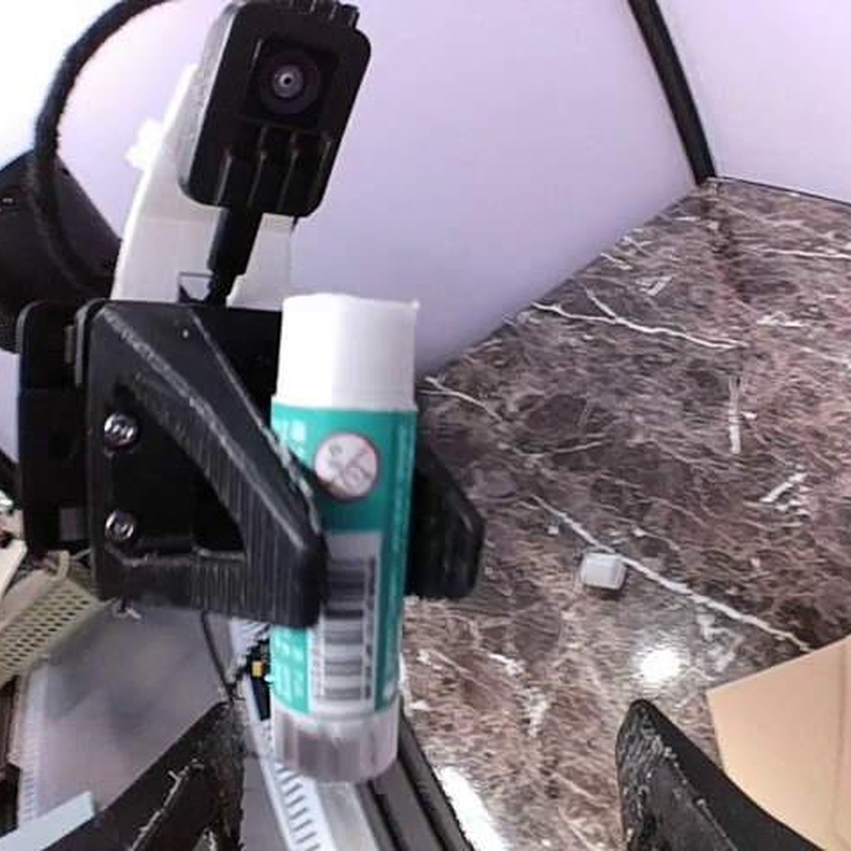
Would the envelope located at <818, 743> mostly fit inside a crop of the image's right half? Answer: yes
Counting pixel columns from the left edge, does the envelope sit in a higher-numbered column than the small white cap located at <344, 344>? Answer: yes
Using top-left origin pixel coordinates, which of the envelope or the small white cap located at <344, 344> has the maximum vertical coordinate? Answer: the envelope
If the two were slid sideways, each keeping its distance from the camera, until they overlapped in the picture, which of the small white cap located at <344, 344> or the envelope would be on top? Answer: the small white cap
